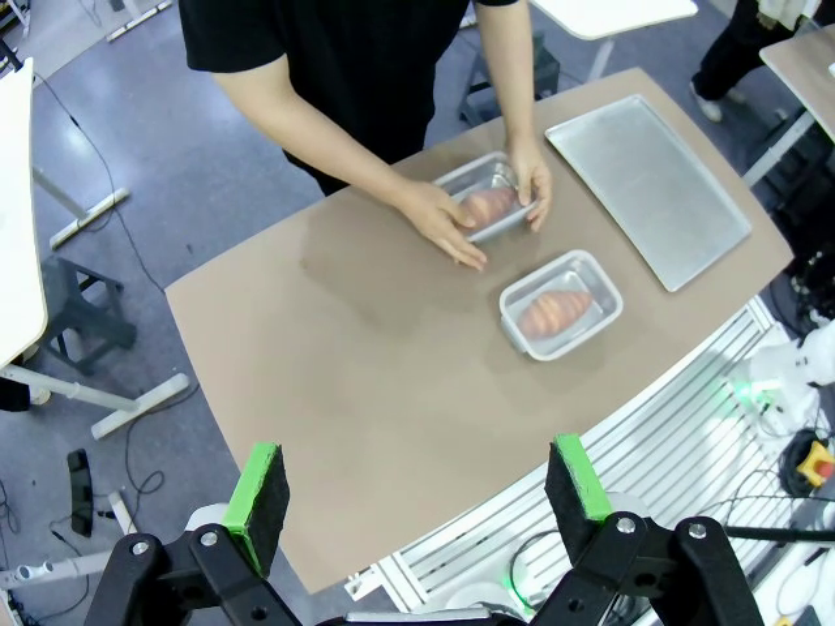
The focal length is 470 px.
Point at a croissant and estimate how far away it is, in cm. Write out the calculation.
Location: (555, 309)
Edge pixels: (540, 295), (568, 328)
Size in pixels = sqrt((568 - 540)^2 + (328 - 295)^2) = 43 px
Physical size: about 7.1 cm
Distance = focal length * physical size / size in pixels = 470 * 7.1 / 43 = 77.6 cm
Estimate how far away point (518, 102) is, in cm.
74.8
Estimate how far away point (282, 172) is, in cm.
189.5
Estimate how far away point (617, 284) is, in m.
0.81
